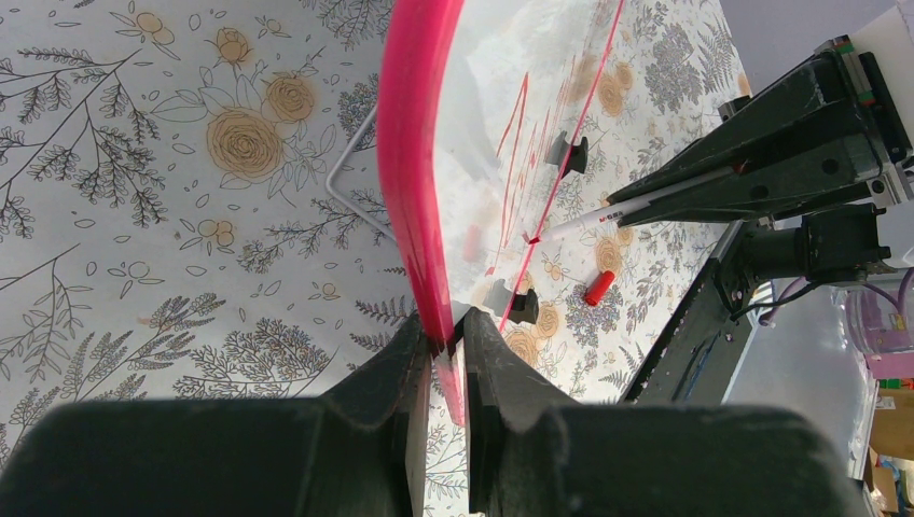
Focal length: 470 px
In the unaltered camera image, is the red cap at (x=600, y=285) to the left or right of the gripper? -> Right
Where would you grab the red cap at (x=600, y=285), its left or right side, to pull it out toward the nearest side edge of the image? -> Right
